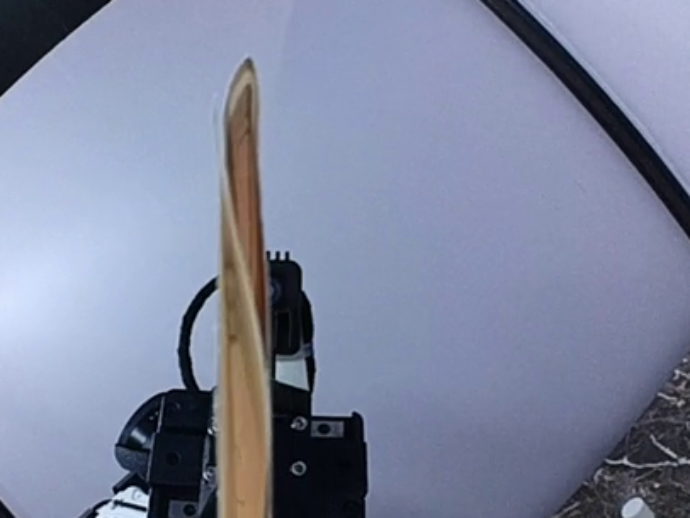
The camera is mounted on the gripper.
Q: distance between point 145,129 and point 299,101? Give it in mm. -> I'd say 208 mm.
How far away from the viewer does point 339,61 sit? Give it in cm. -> I'd say 77 cm.
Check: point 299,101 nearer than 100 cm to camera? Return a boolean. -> True
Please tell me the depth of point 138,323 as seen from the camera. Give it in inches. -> Estimated at 27 in.
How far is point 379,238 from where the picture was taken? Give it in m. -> 0.74 m, roughly.
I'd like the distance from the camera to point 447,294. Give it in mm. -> The camera is 742 mm from point 447,294.
